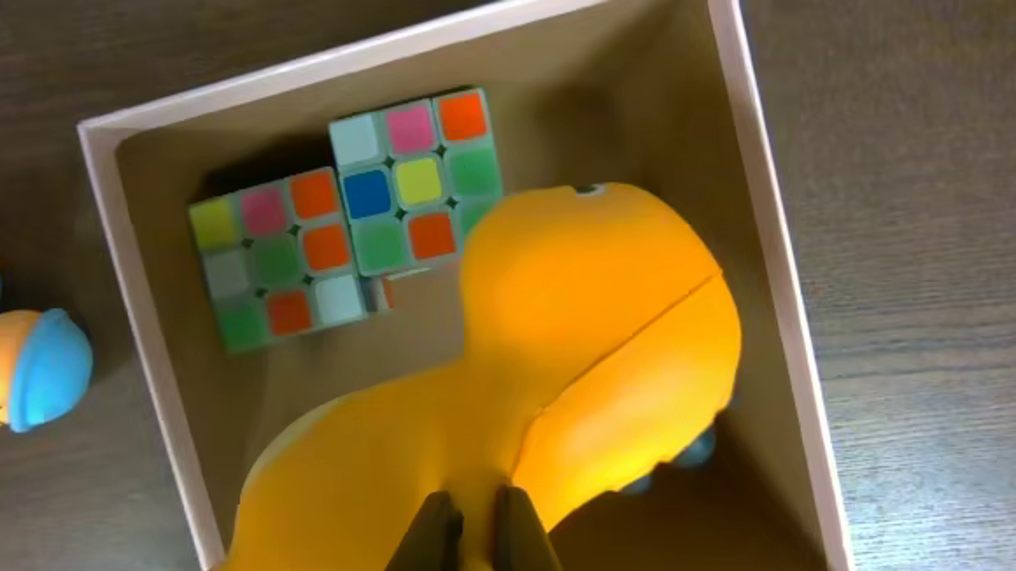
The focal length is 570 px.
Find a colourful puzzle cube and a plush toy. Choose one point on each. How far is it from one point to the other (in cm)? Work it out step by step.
Colourful puzzle cube: at (416, 148), depth ≈ 20.2 cm
Plush toy: at (6, 359), depth ≈ 23.0 cm
Gap in the image plane ≈ 18.7 cm
Depth gap = 23.0 - 20.2 = 2.8 cm
Total distance = √(gap in the image plane² + depth gap²) = √(18.7² + 2.8²) = 18.9 cm
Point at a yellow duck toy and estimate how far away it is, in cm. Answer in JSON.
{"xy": [587, 384], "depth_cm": 10.7}
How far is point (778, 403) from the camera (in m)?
0.174
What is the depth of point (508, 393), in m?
0.107
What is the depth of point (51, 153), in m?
0.271
